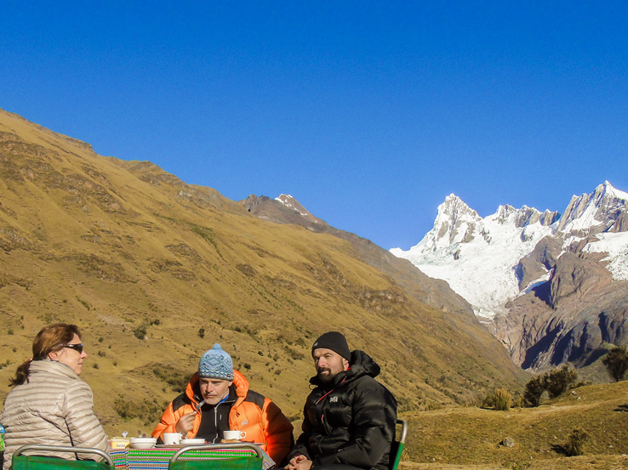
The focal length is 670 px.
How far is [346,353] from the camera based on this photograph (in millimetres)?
4708

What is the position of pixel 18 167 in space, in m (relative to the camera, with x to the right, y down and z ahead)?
(-23.82, -5.39, 52.97)

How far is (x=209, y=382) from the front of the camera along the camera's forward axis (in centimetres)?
469

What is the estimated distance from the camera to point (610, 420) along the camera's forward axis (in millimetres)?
15062

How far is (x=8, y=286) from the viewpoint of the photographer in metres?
37.5

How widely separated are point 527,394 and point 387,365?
4097cm

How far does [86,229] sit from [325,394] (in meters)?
48.6

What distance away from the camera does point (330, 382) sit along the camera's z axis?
4653mm

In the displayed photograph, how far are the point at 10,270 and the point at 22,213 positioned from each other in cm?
915

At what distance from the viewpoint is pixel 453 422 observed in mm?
16134

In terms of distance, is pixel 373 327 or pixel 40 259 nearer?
pixel 40 259

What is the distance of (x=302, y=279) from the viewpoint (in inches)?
2894

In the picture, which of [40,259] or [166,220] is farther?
[166,220]

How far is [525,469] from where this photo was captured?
37.5ft

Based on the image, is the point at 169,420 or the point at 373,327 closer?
the point at 169,420

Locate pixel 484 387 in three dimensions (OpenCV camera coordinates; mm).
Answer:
(20166, 18193, 80112)

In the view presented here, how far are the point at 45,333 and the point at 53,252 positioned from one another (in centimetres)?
4395

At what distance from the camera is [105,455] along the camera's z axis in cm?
333

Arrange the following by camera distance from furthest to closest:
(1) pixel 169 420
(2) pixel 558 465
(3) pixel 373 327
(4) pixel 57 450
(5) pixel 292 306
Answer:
1. (3) pixel 373 327
2. (5) pixel 292 306
3. (2) pixel 558 465
4. (1) pixel 169 420
5. (4) pixel 57 450

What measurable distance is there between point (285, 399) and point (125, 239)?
21.7 metres

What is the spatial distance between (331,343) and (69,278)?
41.5 meters

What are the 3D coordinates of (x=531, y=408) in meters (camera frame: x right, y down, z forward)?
(5.77, 4.65, 18.03)

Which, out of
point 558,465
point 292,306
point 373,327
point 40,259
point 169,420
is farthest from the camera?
point 373,327
